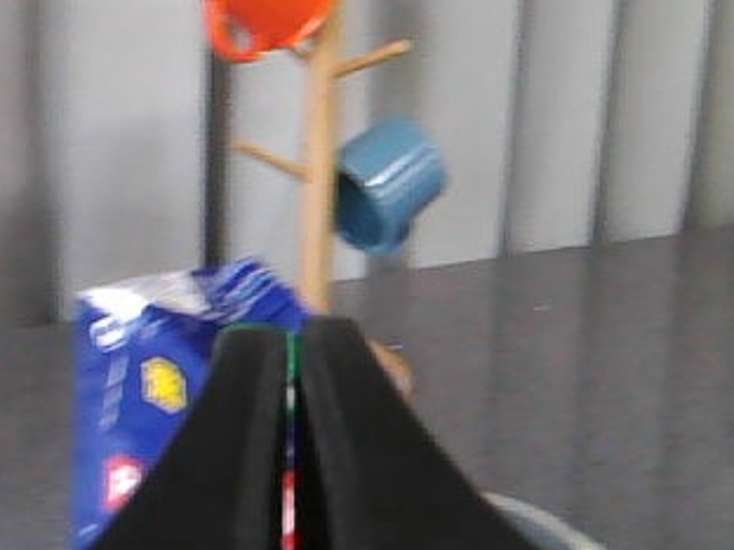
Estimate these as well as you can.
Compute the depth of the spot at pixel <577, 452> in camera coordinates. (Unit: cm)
68.9
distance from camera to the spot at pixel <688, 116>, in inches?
41.9
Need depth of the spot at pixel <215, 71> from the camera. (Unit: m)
0.814
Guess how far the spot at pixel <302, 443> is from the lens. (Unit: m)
0.099
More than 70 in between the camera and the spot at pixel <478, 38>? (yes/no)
No.
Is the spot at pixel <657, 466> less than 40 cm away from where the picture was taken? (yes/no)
No.
